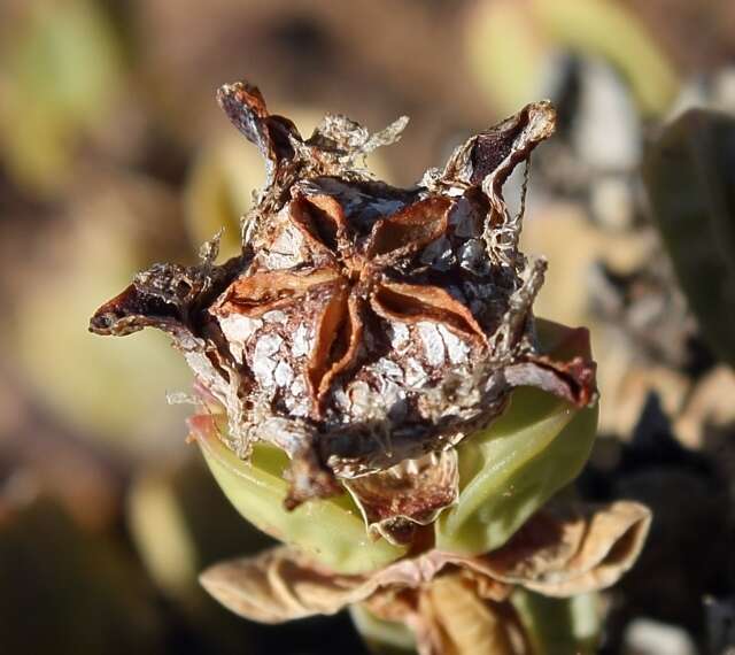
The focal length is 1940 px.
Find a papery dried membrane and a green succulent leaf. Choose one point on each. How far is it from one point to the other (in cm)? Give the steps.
Papery dried membrane: at (494, 573), depth ≈ 5.8 cm
Green succulent leaf: at (516, 463), depth ≈ 5.5 cm
Offset in the image plane ≈ 0.4 cm
Depth offset = 5.8 − 5.5 = 0.3 cm
Straight-line distance = √(offset in the image plane² + depth offset²) = √(0.4² + 0.3²) = 0.5 cm
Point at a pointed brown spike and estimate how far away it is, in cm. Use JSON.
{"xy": [502, 146], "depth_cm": 5.5}
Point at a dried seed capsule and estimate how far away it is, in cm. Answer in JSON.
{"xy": [363, 310], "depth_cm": 5.3}
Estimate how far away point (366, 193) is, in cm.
5.6
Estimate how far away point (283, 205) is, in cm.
5.5
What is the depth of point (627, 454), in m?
0.071
